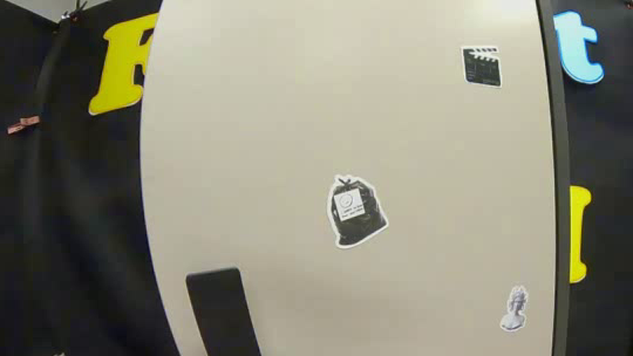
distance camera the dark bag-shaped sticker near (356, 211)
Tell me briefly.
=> About 0.26m.
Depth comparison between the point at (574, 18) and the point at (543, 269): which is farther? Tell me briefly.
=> the point at (574, 18)
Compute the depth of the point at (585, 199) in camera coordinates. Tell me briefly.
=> About 0.81m from the camera.
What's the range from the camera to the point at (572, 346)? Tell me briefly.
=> Around 0.80m.
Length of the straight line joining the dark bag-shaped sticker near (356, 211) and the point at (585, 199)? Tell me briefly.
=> Roughly 0.85m.
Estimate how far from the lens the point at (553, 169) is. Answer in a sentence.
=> It's about 0.32m away.
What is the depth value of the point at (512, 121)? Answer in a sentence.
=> It's roughly 0.31m from the lens.
